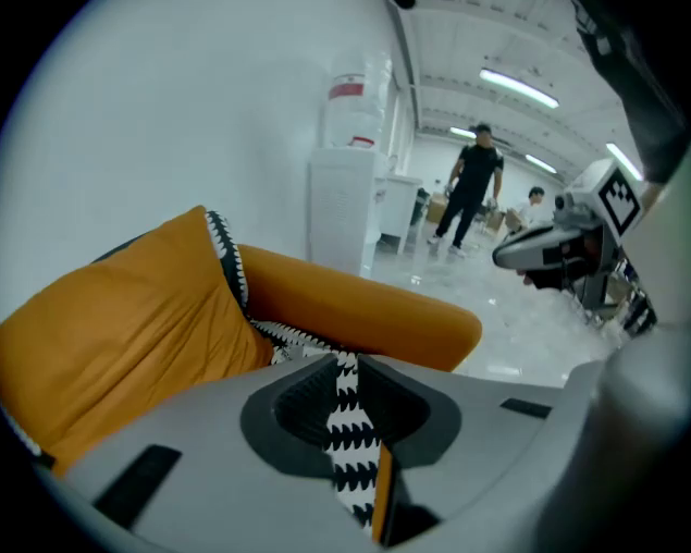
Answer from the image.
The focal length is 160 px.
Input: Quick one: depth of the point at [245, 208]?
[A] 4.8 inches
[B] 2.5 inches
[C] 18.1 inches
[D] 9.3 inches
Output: C
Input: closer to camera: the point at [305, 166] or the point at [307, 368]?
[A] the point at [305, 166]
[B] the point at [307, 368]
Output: B
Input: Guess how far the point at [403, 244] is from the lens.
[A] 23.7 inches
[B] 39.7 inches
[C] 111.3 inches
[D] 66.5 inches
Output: D
